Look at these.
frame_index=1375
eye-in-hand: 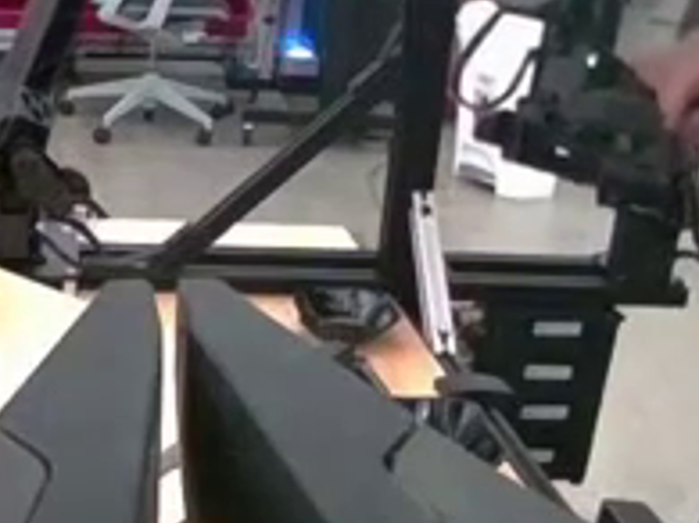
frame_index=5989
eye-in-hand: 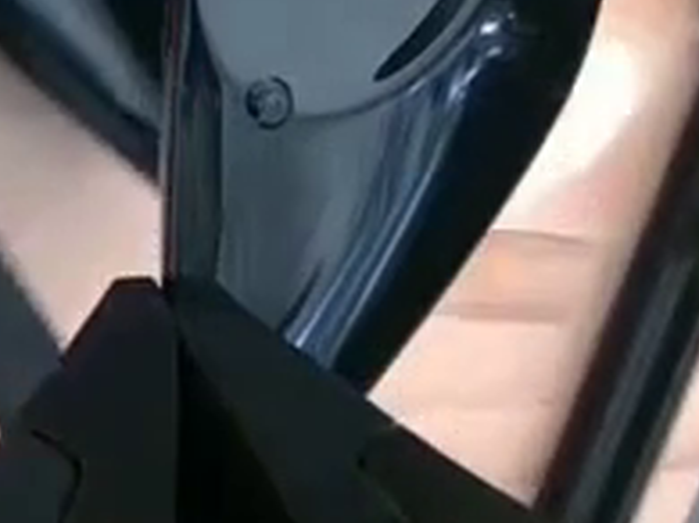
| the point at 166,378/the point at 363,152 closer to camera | The point at 166,378. |
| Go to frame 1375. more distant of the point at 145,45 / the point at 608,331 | The point at 145,45. |
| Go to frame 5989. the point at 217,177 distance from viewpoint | 0.1 meters. |
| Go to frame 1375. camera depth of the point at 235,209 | 1.1 meters. |
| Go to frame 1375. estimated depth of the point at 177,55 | 4.3 meters. |
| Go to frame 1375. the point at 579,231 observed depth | 3.3 meters. |
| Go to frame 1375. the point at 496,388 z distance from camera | 1.0 meters. |
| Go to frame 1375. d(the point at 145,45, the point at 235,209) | 3.3 meters. |
